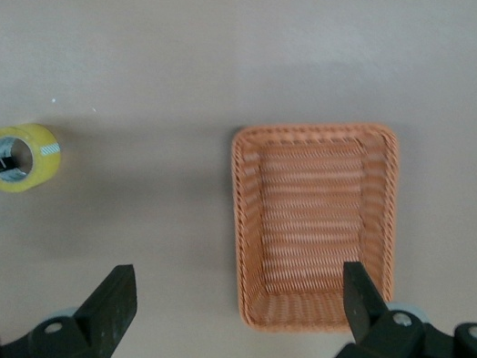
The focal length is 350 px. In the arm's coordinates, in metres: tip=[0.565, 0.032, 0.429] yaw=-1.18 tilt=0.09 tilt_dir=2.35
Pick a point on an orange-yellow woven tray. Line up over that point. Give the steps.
Orange-yellow woven tray: pixel (314, 187)
Going straight down, the gripper lands at: (274, 140)
Gap right in the picture ≈ 0.065 m
Gap up in the picture ≈ -0.081 m
Picture right, in the arm's axes = (cos(yaw), sin(yaw)) = (cos(-1.18), sin(-1.18)) = (0.381, -0.925)
Picture up, in the arm's axes = (-sin(yaw), cos(yaw)) = (0.925, 0.381)
Move = gap right × picture right + gap up × picture up = 0.065 × (0.381, -0.925) + (-0.081) × (0.925, 0.381) = (-0.050, -0.091) m
Target = tip + move = (0.565, 0.032) + (-0.050, -0.091) = (0.515, -0.059) m
Distance to move = √((-0.050)² + (-0.091)²) = 0.104 m
Lined up already (within 0.02 m)? 0.104 ≥ 0.02, so no
